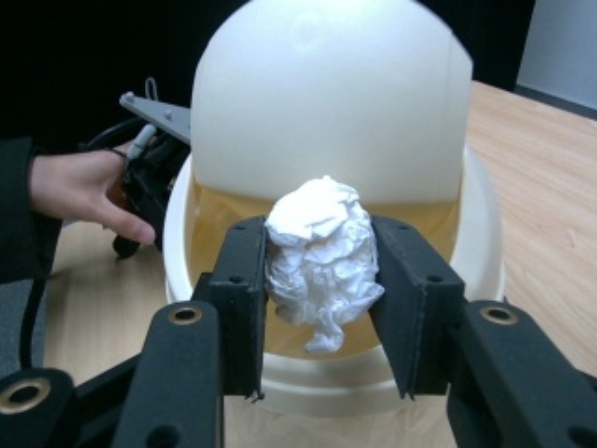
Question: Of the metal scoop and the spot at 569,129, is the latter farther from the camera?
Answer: I don't see any metal scoop in this image.

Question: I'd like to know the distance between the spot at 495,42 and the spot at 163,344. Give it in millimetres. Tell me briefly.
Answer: The direct distance between the spot at 495,42 and the spot at 163,344 works out to 1621mm.

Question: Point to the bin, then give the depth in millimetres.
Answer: 478,280, 123mm

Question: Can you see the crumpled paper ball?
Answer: Yes.

